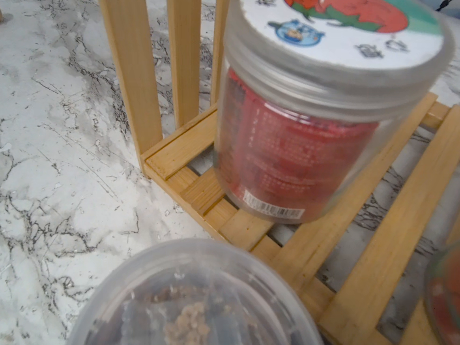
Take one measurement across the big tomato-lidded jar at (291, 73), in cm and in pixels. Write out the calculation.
True size ~ 7.8 cm
Endpoints: (226, 21), (382, 146)
Apparent size = sqrt((382 - 226)**2 + (146 - 21)**2) = 200 px
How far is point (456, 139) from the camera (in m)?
0.191
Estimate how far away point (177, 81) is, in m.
0.162
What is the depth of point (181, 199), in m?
0.162
